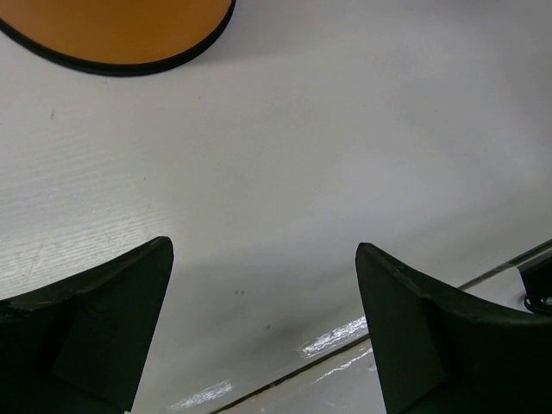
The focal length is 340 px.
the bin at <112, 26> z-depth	275 millimeters.
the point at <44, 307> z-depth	72 millimeters.
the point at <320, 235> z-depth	325 millimeters.
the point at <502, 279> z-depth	383 millimeters.
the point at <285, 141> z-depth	329 millimeters.
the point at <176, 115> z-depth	300 millimeters.
